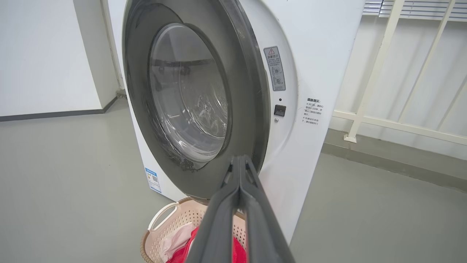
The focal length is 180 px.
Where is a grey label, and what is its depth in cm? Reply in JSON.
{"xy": [271, 51], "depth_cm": 33.3}
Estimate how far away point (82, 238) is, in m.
0.56
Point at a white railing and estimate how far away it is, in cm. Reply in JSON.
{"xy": [357, 116], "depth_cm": 97.9}
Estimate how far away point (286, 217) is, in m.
0.44
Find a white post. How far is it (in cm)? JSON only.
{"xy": [349, 137], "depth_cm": 104.2}
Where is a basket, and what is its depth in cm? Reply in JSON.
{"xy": [188, 212], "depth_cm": 56.2}
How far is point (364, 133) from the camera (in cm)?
114.1
